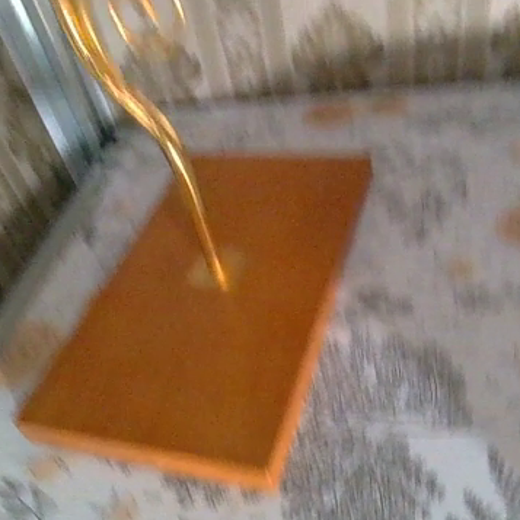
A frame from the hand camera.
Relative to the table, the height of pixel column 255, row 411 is 1.7 cm.
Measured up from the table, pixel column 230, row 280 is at 1.7 cm.
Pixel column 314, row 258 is 1.6 cm above the table.
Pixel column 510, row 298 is 0.0 cm above the table.
